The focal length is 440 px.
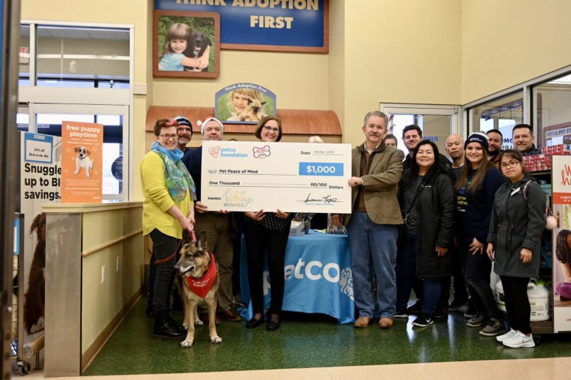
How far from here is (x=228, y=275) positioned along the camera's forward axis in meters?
3.99

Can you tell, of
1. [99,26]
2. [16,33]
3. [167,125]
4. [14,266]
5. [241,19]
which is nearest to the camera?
[16,33]

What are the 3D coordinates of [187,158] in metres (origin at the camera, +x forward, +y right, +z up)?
(3.85, -0.86, 0.28)

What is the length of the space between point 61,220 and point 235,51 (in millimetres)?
4556

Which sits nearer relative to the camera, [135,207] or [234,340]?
[234,340]

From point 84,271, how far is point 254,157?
1.55 m

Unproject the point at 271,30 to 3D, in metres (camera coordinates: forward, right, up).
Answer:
(6.73, -0.21, 2.46)

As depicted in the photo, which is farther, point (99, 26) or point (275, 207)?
point (99, 26)

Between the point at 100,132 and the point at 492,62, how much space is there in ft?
16.0

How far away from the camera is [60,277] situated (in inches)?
109

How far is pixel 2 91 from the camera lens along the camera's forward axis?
3.75ft

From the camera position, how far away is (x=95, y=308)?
3146mm

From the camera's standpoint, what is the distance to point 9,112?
1146 millimetres

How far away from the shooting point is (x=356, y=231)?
3812 mm

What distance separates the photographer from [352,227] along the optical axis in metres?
3.84

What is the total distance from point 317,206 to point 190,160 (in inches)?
46.5

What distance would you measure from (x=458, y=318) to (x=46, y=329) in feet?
11.4

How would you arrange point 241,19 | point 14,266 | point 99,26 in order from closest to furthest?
point 14,266
point 99,26
point 241,19

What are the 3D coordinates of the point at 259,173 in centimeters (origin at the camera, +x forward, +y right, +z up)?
(367, -22, 14)

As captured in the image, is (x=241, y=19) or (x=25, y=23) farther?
(x=241, y=19)

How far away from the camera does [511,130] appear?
17.9 feet

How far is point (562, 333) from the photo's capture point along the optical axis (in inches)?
140

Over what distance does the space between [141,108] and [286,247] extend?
306cm
